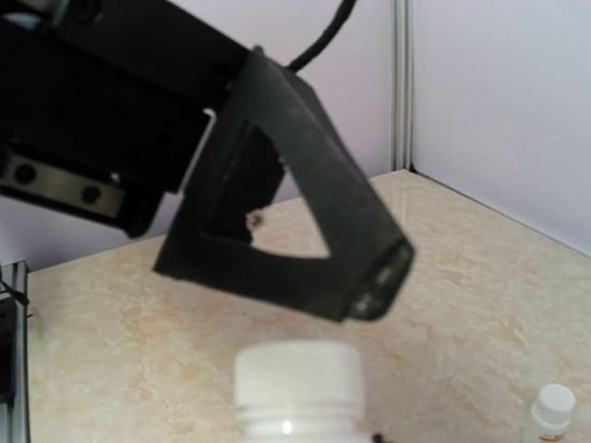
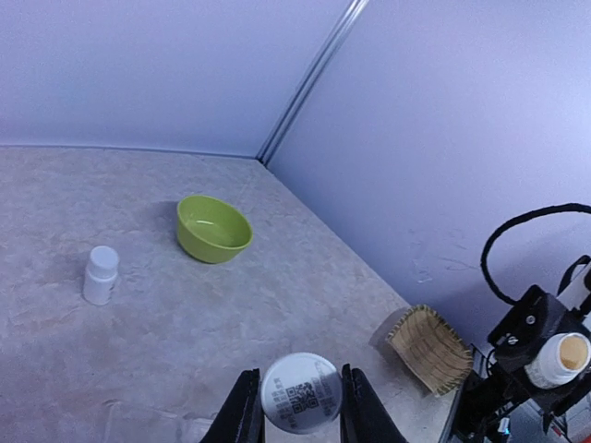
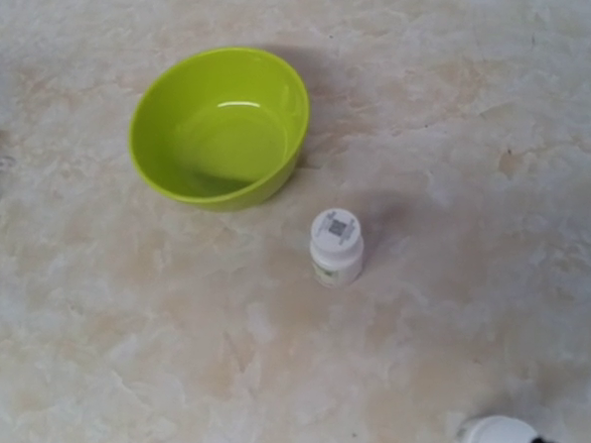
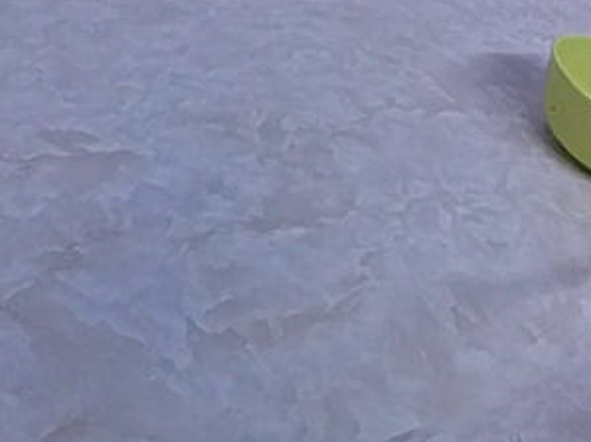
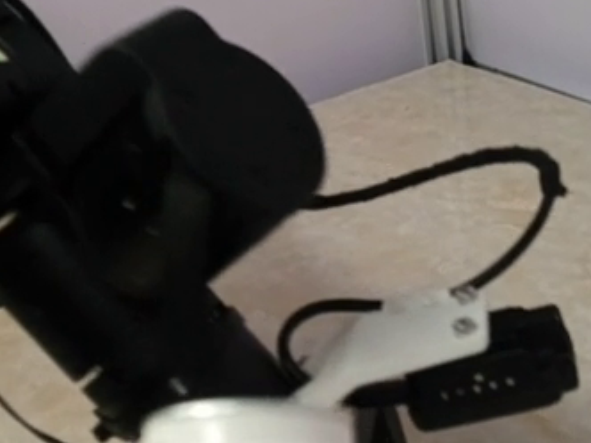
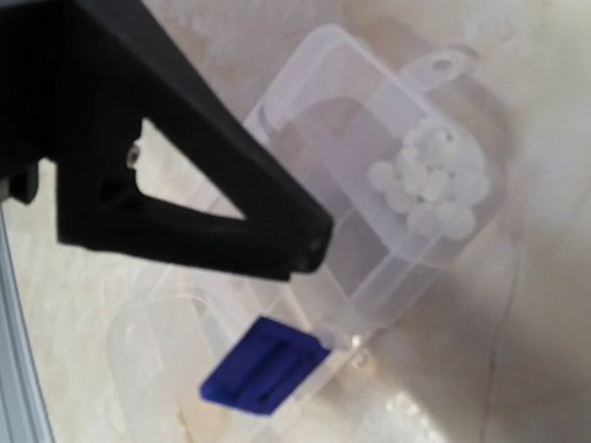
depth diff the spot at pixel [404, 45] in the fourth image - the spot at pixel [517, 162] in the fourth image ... 2.5 in
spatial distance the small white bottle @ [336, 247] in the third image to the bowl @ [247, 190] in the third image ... 2.3 in
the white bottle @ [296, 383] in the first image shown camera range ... 3.1 in
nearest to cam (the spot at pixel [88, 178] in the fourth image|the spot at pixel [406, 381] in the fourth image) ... the spot at pixel [406, 381] in the fourth image
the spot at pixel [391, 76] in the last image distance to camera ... 5.8 in
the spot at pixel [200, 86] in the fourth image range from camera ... 14.1 in
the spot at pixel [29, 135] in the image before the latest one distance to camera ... 10.2 in
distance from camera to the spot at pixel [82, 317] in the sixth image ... 9.7 in
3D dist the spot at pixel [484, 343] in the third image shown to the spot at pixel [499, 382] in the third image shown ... 0.9 in
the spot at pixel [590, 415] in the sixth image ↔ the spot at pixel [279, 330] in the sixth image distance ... 2.5 in
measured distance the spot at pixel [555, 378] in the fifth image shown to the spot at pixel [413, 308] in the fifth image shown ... 2.0 in
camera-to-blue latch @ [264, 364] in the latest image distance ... 4.7 in
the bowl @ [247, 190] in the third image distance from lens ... 10.8 in
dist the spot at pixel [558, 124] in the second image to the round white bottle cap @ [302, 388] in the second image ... 28.8 in
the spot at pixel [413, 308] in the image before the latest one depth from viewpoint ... 11.4 in
